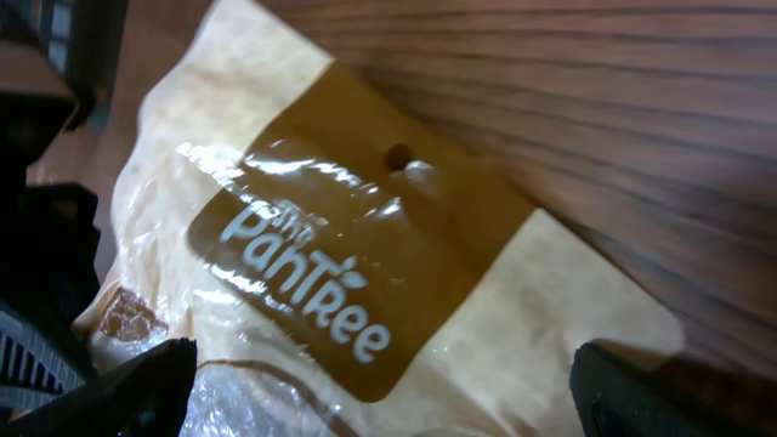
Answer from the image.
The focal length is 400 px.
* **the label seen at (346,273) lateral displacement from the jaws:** left: 0.012 m
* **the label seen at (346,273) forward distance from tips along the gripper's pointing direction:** 0.036 m
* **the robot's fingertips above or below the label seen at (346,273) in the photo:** below
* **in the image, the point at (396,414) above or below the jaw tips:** below
